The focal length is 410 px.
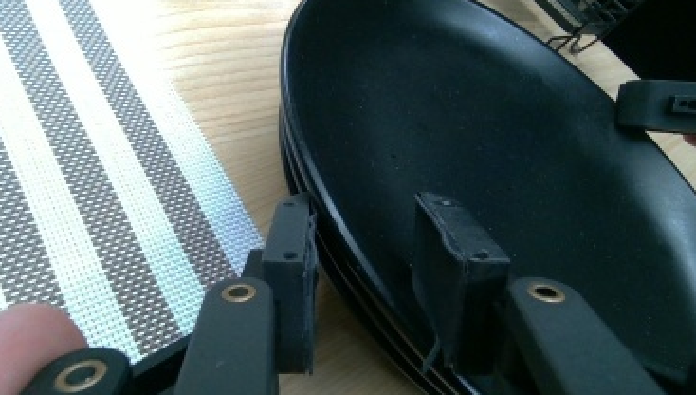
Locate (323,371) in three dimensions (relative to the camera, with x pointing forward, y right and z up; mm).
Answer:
(126, -8, -54)

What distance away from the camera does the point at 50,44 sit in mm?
147

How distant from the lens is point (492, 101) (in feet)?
0.70

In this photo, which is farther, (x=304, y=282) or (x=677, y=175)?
(x=677, y=175)

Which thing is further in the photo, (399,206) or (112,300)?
(399,206)

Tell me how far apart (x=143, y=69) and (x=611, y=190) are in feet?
0.72

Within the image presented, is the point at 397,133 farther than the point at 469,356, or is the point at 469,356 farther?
the point at 397,133

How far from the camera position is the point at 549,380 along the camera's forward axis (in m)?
0.06

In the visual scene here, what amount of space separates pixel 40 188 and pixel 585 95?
0.808 ft

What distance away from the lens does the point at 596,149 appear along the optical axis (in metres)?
0.22

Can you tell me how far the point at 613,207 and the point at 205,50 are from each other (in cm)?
20.4

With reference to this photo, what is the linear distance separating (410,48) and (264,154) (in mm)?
88

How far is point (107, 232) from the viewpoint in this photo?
0.12 meters

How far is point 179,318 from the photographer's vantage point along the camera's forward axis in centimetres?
11.5

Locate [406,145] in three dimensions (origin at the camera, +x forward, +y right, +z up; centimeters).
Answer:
(17.2, 2.4, 2.1)

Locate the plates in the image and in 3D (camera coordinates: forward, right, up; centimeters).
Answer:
(499, 137), at (20.4, 7.3, 2.9)

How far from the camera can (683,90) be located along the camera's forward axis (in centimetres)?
20.2

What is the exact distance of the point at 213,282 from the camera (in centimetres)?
12.5
